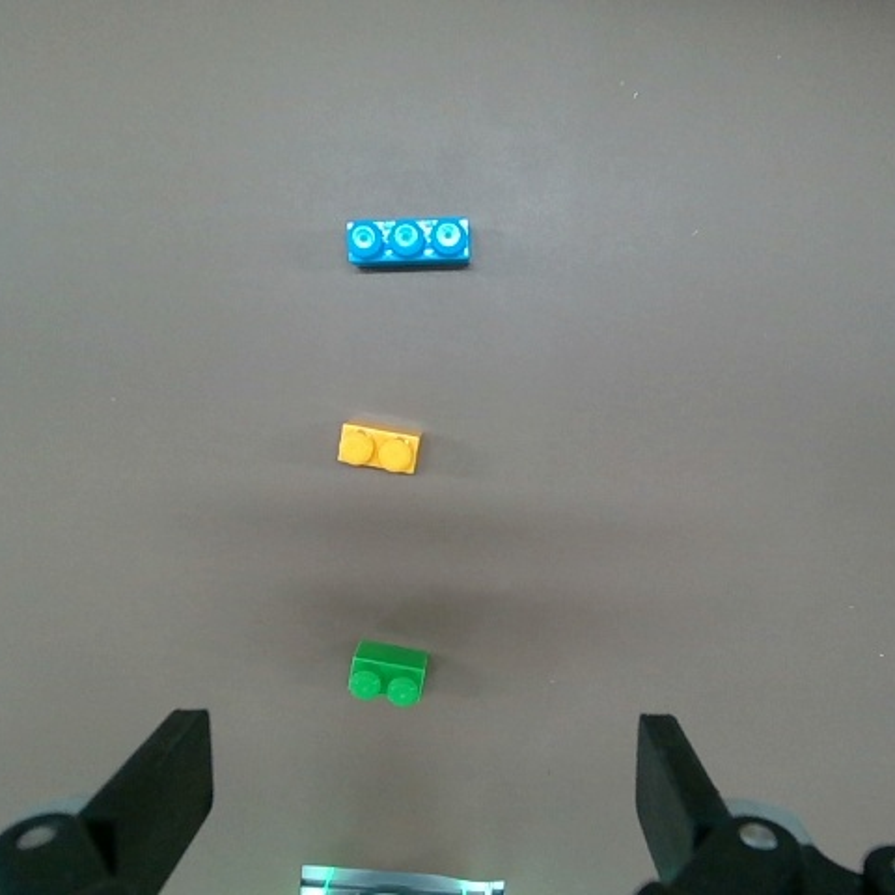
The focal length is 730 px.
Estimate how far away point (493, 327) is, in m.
0.604
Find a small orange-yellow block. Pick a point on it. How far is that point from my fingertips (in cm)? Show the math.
Where the fingertips would meet: pixel (428, 728), depth ~ 16.4 cm
Small orange-yellow block: pixel (366, 446), depth ~ 57.4 cm
Forward = object depth - fingertip depth = 57.4 - 16.4 = 41.0 cm
Right of the fingertips ~ -7.5 cm
Down from the fingertips ~ -6.9 cm
Total distance = sqrt(forward**2 + right**2 + down**2) = sqrt(41.0**2 + (-7.5)**2 + (-6.9)**2) = 42.2 cm
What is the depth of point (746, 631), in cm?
65.1
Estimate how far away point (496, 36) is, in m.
0.563
